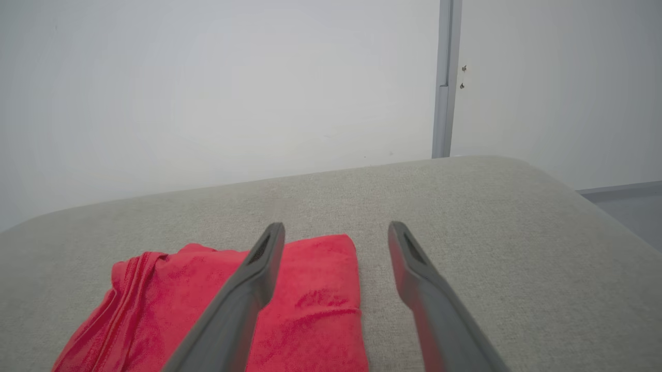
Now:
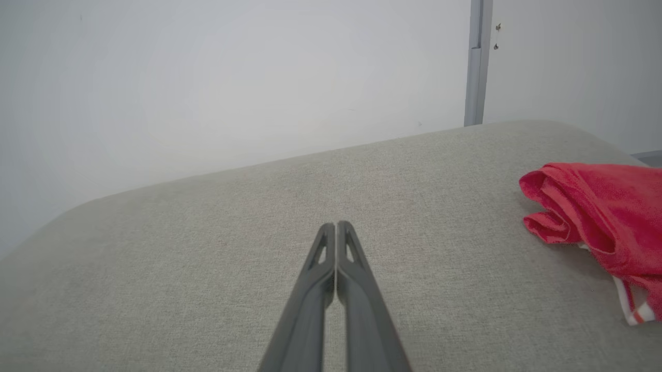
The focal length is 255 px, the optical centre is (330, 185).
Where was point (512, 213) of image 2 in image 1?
[462, 247]
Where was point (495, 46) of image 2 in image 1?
[461, 85]
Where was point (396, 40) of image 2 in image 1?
[370, 74]
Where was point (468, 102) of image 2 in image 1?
[436, 135]
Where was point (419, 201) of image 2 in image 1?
[377, 232]
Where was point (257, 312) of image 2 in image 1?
hidden
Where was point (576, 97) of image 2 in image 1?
[535, 135]
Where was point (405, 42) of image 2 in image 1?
[378, 76]
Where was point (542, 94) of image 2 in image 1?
[504, 132]
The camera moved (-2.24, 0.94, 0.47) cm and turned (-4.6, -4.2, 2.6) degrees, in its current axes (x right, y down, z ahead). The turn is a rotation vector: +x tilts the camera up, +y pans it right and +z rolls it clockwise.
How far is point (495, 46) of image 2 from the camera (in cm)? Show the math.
Match in image 1: (461, 85)
Lens distortion: small
With the camera's turn undone = (461, 85) rotated by (4.6, 4.2, -2.6) degrees = (486, 49)
Disparity in x = 486 − 495 = -9 px, too small to triangulate
Estimated depth ≈ 53.0 cm
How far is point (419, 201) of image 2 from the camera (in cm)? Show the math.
Match in image 1: (377, 232)
Lens distortion: small
With the camera's turn undone = (377, 232) rotated by (4.6, 4.2, -2.6) degrees = (398, 209)
Disparity in x = 398 − 419 = -21 px
Pixels from centre = 398 − 330 = 68 px
Depth = (focal length × move right − pixels from centre × move ahead) / disparity = (255 × (-2.24) − 68 × 0.47) / (-21) = (-571.2 − 31.96) / (-21) = -603.16 / (-21) = 28.7 cm
